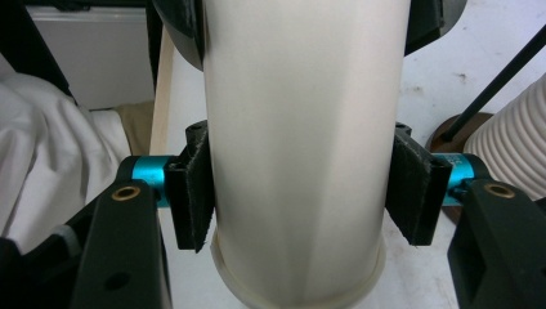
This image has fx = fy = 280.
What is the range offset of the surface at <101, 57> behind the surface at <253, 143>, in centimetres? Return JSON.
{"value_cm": 107.4}
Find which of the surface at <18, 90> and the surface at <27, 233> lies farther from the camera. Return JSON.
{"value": "surface at <18, 90>"}
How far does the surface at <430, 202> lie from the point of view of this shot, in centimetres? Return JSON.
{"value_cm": 8.3}
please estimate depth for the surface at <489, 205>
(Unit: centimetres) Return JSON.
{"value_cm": 6.7}
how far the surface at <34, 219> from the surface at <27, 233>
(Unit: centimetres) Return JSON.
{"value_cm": 1.0}
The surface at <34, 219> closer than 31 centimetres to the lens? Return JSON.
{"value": true}
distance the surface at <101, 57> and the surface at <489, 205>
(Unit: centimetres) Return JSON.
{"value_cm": 138.5}
